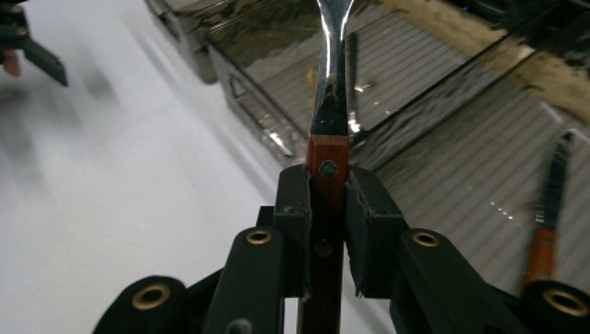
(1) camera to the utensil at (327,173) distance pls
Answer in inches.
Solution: Roughly 3.5 in.
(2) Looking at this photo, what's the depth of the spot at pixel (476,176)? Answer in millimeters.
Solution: I'd estimate 248 mm.
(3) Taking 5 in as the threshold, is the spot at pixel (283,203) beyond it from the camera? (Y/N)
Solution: N.
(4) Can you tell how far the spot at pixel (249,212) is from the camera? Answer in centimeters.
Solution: Somewhere near 23.9 cm.
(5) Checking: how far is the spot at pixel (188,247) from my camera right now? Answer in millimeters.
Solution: Depth: 226 mm.
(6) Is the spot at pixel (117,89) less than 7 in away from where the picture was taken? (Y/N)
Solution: N.
